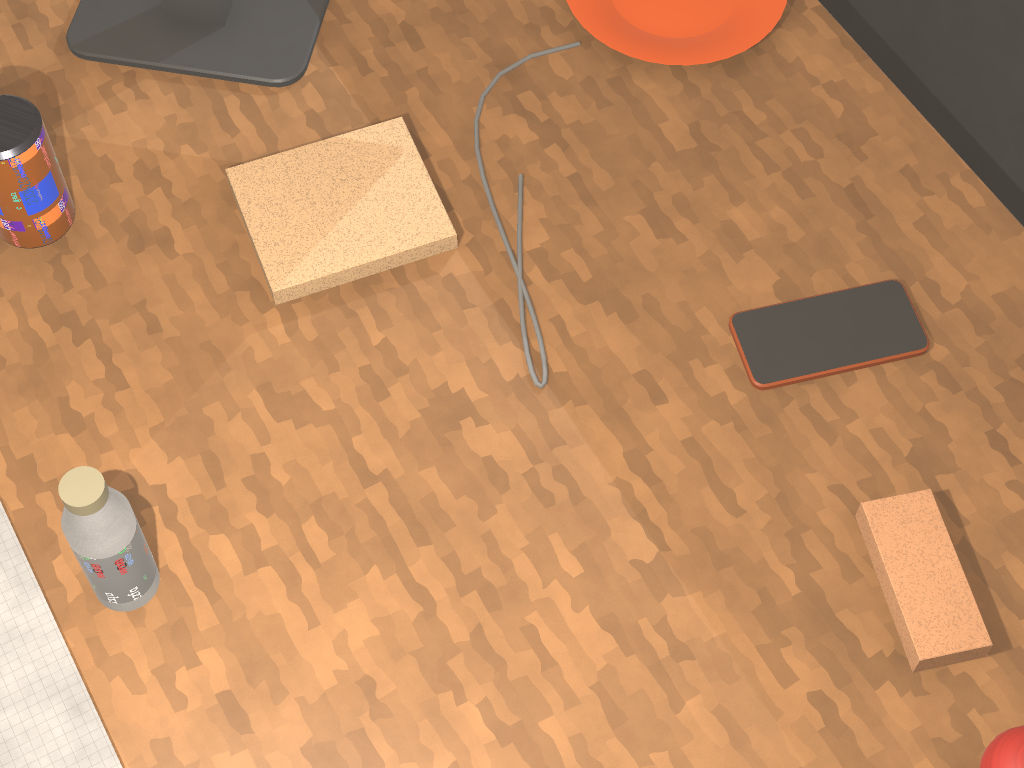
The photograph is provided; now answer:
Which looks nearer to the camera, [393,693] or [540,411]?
[393,693]

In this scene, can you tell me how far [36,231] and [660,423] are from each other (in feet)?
1.733

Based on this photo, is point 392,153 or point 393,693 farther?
point 392,153

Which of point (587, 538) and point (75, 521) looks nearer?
point (75, 521)

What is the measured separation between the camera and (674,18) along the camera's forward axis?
1.471m

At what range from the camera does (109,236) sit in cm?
134.6

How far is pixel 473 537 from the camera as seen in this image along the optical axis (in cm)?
120.6

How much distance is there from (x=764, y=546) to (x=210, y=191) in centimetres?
55.1

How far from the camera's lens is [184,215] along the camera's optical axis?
135.8cm

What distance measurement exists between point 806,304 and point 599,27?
0.334 meters

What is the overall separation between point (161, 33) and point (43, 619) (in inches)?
35.15

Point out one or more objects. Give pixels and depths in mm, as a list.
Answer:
- phone (828, 334): 1291 mm

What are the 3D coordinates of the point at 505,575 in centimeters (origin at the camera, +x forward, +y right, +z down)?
(119.0, -0.5, 14.1)

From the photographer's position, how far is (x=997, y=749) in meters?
1.074

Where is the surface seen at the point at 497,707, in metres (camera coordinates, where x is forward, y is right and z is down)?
(1.138, -0.010, 0.227)

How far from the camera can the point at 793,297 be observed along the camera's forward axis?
1319mm

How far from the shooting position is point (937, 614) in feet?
3.773

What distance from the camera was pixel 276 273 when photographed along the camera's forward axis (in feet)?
4.276
